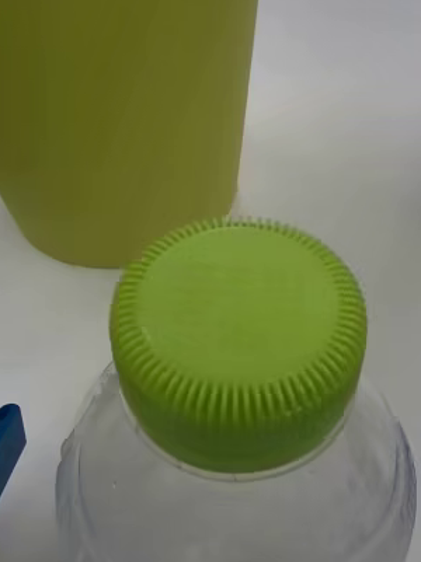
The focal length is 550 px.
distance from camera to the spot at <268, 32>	21.3 inches
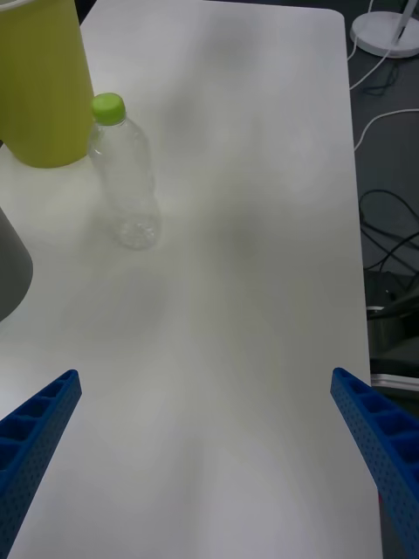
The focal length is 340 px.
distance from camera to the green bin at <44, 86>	17.7 inches
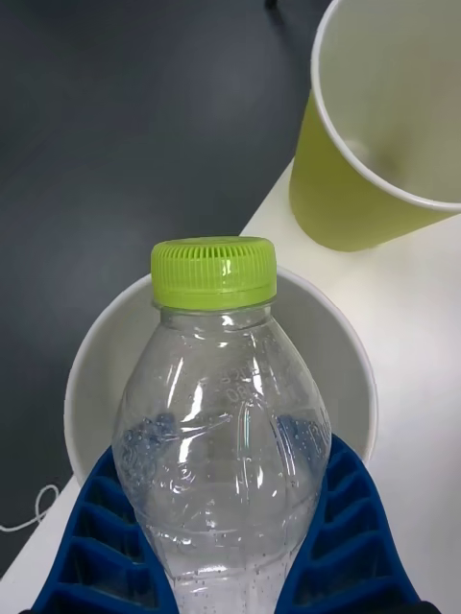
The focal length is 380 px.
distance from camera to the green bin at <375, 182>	10.6 inches
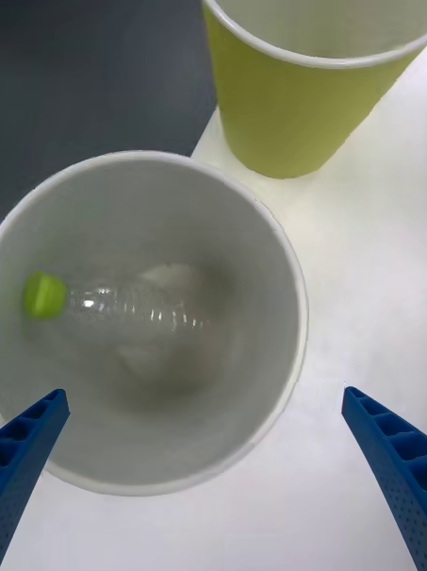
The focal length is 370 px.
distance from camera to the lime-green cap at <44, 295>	10.9 inches
